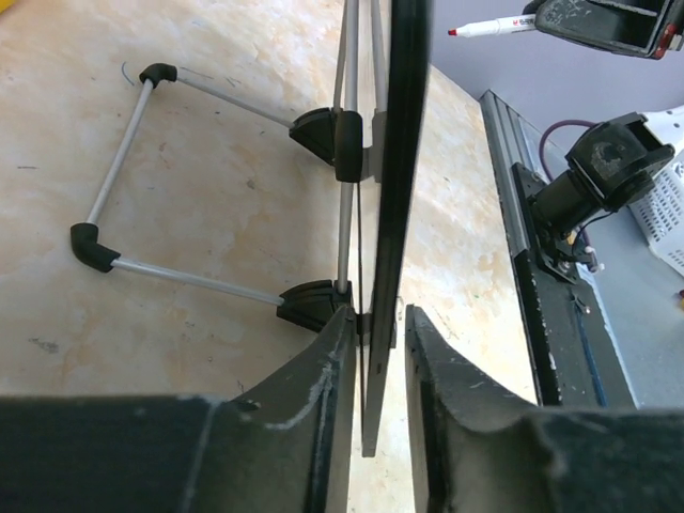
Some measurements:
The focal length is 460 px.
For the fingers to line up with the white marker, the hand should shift 8.9 cm right.
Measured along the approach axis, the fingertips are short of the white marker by 22.4 cm.
